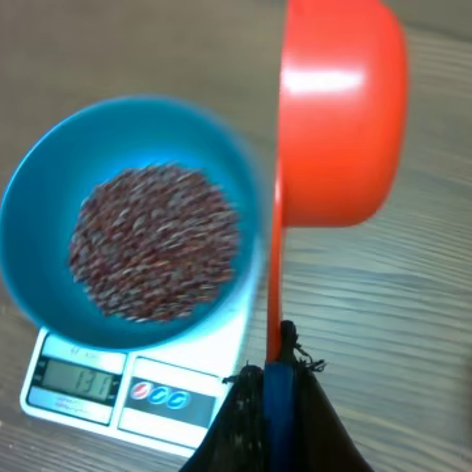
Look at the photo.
Q: Measure the width of the bowl at 133,131 from the image. (Unit: millimetres) A rough figure will do. Number only.
A: 166
Q: Could you check which is nearer to the camera, the bowl at 133,131 or the scoop at 342,59?
A: scoop
